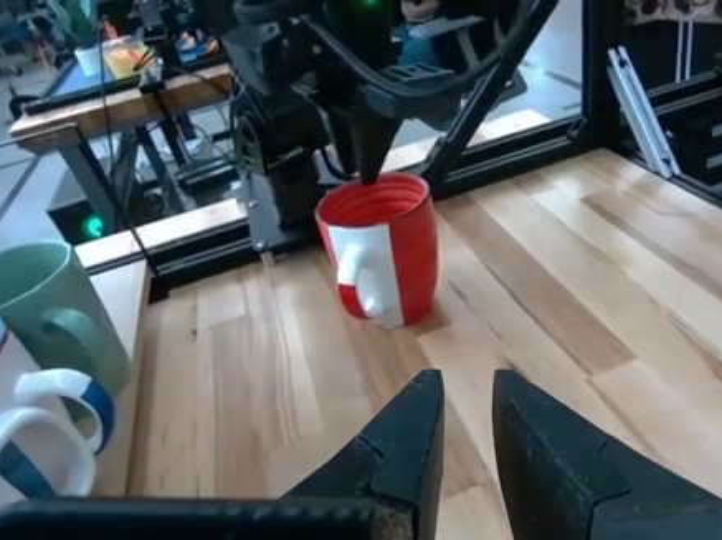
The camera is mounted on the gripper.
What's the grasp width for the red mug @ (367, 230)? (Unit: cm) I'd estimate 7.9cm.
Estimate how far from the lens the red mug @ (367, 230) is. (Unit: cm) It's 37.4cm away.
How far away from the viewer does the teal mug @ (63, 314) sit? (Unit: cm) Close to 30.7cm.
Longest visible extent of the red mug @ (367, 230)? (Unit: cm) 11.7cm.
